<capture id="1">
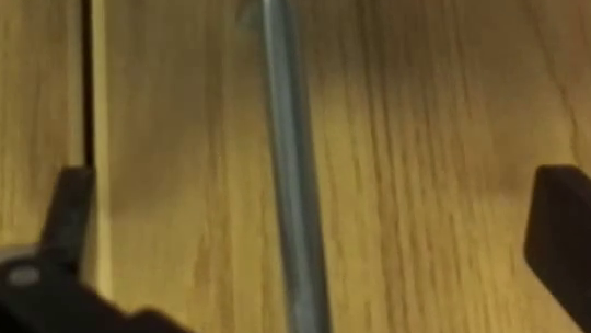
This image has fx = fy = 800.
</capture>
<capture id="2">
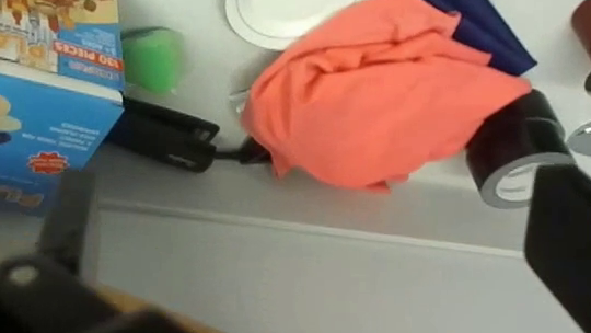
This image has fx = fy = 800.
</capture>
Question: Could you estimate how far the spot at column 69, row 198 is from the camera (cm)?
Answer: 13.9

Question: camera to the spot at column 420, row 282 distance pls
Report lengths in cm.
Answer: 107.4

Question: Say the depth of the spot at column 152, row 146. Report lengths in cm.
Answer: 92.2

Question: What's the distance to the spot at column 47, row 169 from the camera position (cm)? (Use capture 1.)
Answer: 16.8

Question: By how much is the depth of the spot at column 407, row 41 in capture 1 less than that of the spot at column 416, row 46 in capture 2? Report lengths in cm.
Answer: 68.2

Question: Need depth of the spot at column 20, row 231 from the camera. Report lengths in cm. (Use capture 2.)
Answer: 83.3

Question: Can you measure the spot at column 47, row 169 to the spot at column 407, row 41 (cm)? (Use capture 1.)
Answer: 8.7

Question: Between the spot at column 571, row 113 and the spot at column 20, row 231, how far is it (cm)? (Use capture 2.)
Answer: 70.1

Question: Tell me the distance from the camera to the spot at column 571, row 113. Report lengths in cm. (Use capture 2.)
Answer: 109.3

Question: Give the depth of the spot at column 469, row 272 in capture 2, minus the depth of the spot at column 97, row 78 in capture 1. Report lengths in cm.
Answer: 94.9

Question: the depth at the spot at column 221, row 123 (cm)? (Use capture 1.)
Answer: 17.8

